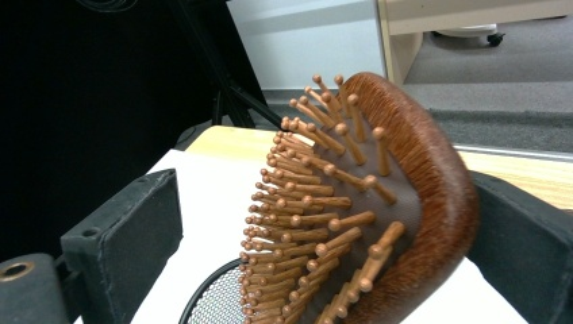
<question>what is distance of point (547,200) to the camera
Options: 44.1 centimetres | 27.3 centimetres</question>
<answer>27.3 centimetres</answer>
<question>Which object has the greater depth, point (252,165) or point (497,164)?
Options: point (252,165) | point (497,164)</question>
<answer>point (252,165)</answer>
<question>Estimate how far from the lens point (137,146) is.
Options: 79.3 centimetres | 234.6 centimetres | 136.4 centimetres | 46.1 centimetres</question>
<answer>136.4 centimetres</answer>
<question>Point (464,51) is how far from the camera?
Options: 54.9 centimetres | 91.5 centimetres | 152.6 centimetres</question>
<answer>152.6 centimetres</answer>
